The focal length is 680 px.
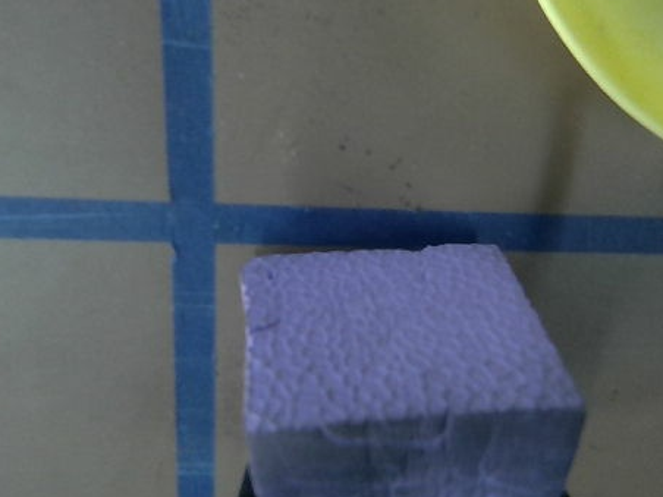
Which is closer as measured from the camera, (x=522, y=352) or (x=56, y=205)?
(x=522, y=352)

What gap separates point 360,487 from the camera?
0.116 m

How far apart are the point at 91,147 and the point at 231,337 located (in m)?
0.057

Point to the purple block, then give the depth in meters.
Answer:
(405, 396), 0.115 meters

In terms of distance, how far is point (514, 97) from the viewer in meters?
0.150

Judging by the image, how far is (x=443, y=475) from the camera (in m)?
0.117

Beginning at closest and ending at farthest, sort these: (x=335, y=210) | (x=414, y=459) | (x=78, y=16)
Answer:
(x=414, y=459), (x=78, y=16), (x=335, y=210)

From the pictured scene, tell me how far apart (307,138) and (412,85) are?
0.085ft

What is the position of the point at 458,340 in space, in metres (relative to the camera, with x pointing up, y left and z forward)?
(-0.017, -0.024, 0.128)

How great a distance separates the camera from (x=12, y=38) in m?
0.136

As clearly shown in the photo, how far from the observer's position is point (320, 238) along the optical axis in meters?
0.160

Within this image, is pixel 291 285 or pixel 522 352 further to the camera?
pixel 291 285

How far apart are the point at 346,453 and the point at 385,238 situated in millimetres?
62

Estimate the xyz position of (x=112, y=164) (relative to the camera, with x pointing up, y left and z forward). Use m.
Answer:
(0.018, 0.048, 0.148)

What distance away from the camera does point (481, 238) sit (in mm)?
164

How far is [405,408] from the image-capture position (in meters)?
0.112

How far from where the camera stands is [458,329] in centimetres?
13.1

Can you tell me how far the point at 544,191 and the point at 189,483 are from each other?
0.123 m
